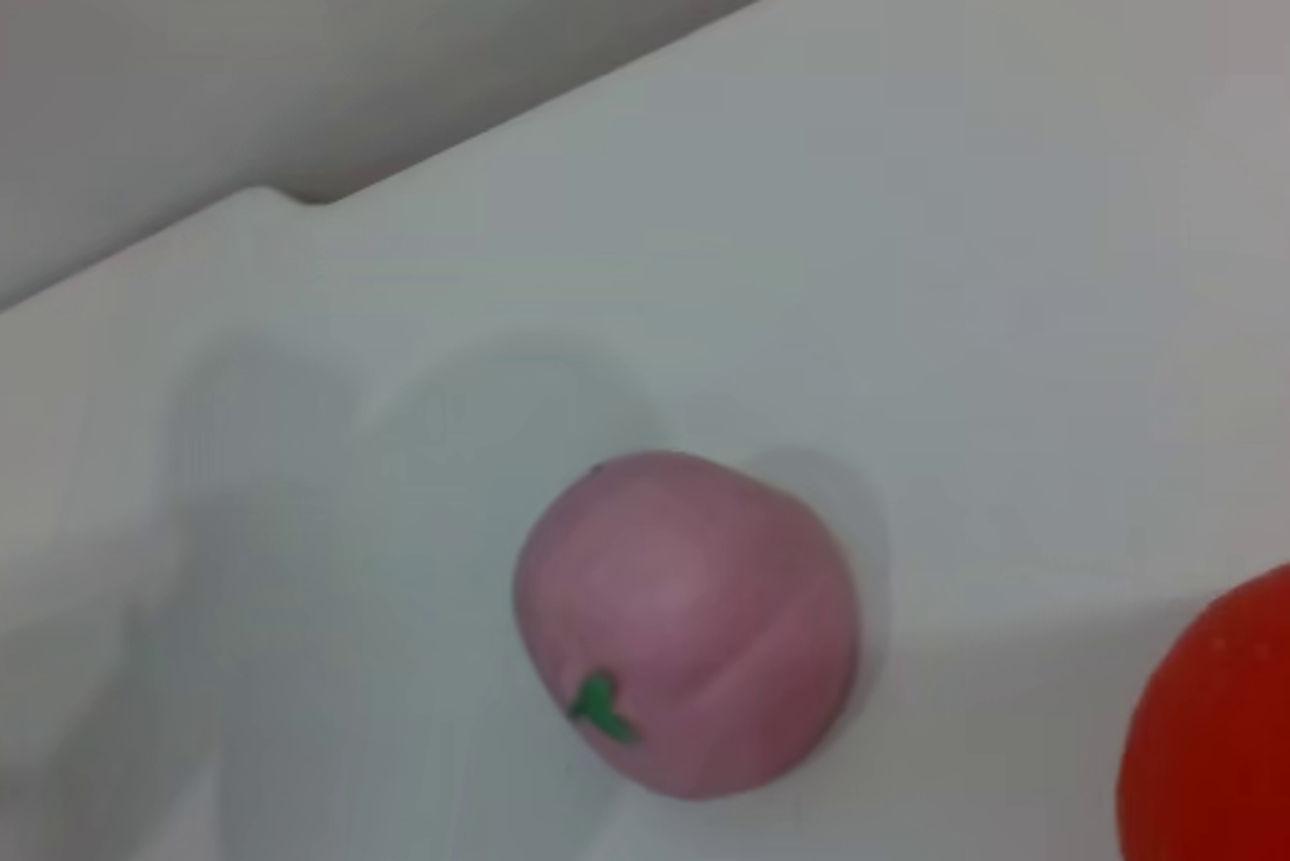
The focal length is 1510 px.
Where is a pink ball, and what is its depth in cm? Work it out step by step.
Position in the image: (682, 590)
Endpoints: (565, 492), (816, 742)
Apparent size = √((816 − 565)² + (742 − 492)²) = 354 px
Physical size ≈ 6.1 cm
Depth = focal length × physical size ÷ apparent size = 1510 × 6.1 ÷ 354 = 26.0 cm
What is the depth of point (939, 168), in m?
0.300
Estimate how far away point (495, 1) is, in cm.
40.4
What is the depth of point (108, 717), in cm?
44.1
